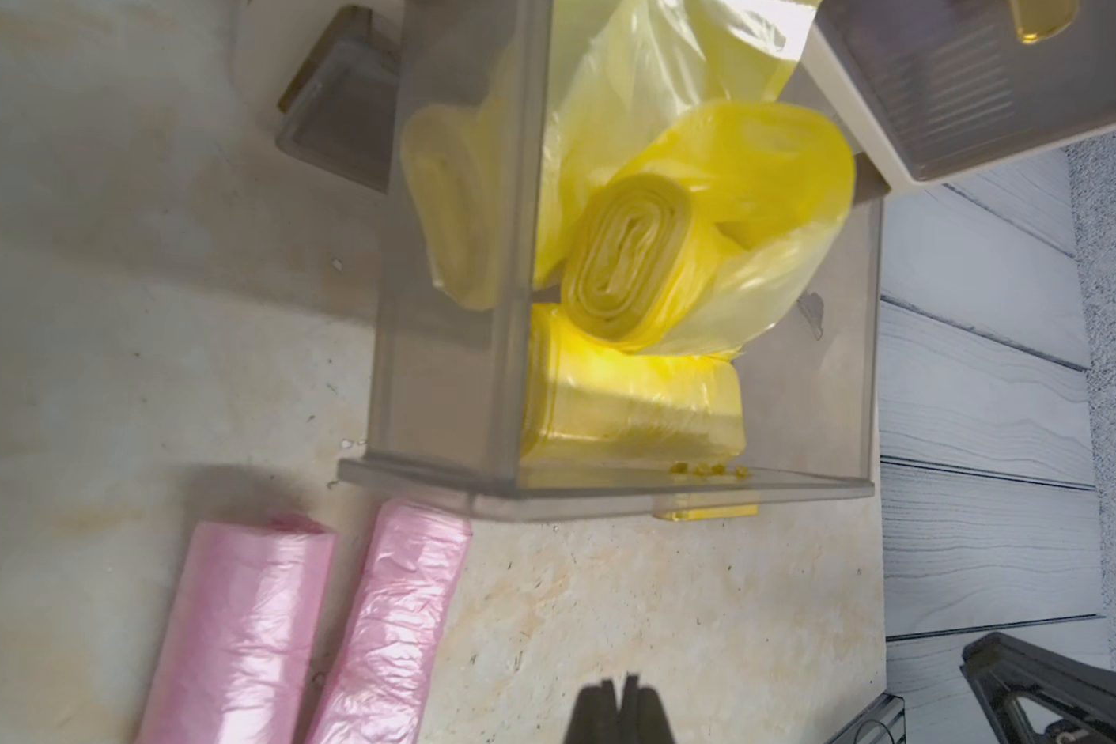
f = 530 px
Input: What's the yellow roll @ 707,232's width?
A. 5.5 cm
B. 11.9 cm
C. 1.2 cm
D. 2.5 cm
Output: A
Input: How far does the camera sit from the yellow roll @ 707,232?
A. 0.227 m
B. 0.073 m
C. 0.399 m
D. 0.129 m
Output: D
